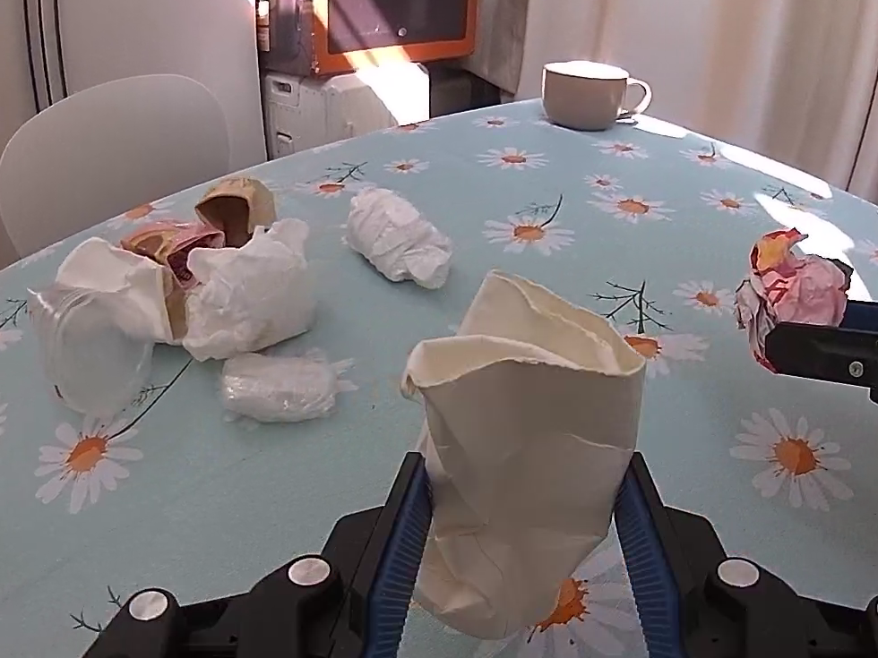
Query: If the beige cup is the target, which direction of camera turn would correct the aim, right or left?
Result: right
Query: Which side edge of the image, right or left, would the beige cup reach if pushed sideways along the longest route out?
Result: left
